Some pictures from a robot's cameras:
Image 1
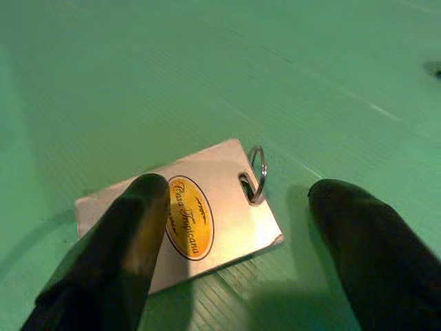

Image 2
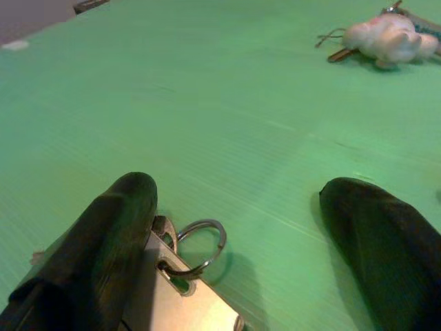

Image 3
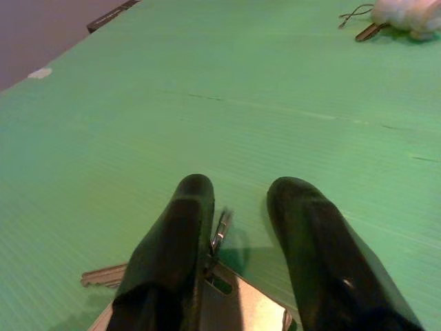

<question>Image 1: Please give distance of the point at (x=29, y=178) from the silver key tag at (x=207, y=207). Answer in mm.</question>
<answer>104mm</answer>
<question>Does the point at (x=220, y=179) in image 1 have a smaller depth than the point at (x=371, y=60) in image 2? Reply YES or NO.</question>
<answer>YES</answer>
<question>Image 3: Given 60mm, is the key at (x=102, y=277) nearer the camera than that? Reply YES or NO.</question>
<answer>NO</answer>
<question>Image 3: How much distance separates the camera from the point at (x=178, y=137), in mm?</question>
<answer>171mm</answer>
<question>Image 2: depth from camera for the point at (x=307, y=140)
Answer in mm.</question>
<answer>141mm</answer>
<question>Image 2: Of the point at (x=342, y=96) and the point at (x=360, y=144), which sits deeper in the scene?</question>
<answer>the point at (x=342, y=96)</answer>
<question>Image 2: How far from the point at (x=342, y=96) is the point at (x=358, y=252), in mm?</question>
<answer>109mm</answer>
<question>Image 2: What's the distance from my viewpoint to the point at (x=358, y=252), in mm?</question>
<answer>80mm</answer>
